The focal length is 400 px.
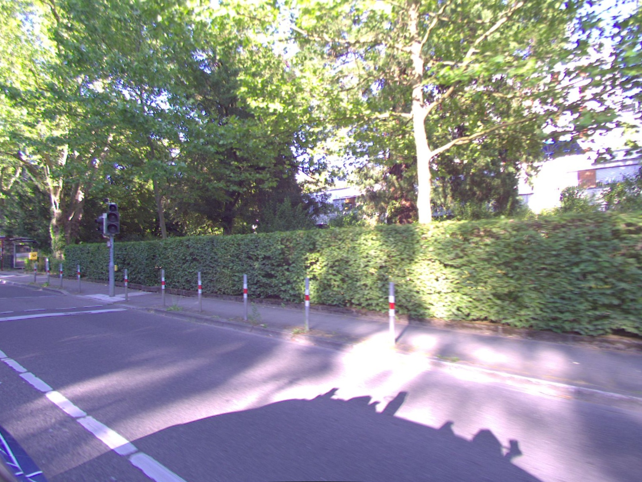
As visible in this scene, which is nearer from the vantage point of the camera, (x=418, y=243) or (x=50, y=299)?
(x=418, y=243)

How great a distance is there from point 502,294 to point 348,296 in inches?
120

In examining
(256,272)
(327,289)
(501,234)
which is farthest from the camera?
(256,272)

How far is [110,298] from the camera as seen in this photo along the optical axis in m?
13.8

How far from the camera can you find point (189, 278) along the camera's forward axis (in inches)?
510

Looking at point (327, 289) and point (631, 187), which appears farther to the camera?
point (631, 187)

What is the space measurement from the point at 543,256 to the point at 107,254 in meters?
16.8

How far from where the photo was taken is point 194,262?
546 inches

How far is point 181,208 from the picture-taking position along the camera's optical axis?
26723 mm

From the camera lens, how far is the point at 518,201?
2102cm

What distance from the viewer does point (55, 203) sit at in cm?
2603

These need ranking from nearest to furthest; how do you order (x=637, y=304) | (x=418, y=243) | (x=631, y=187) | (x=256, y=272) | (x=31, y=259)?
1. (x=637, y=304)
2. (x=418, y=243)
3. (x=256, y=272)
4. (x=631, y=187)
5. (x=31, y=259)

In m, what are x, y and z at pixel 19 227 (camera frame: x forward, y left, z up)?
(28.41, 21.50, 0.95)

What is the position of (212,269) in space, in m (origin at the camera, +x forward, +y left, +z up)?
(12.13, 3.30, -0.85)

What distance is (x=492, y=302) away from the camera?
692cm

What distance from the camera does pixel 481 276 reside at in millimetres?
6811

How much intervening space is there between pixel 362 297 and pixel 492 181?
48.5 feet

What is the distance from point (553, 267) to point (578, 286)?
0.41 m

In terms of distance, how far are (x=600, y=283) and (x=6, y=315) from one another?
12.7 m

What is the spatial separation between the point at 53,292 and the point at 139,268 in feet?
13.8

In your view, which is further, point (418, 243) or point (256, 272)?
point (256, 272)

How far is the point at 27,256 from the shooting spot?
3073cm

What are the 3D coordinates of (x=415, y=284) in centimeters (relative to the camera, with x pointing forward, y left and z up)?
(761, -180, -80)
